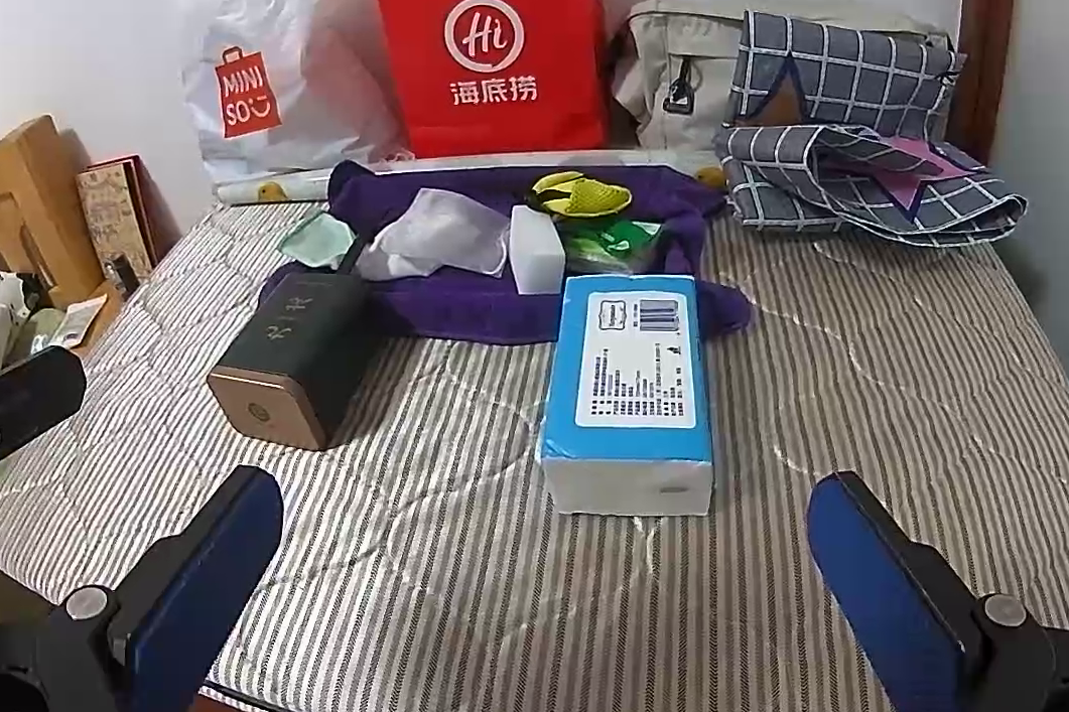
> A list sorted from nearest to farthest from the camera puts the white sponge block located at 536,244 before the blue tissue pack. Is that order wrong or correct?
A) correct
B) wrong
B)
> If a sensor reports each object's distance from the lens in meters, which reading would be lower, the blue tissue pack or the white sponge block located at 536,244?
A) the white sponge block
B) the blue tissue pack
B)
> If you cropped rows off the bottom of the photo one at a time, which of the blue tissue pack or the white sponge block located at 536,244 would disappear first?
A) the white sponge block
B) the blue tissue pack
B)
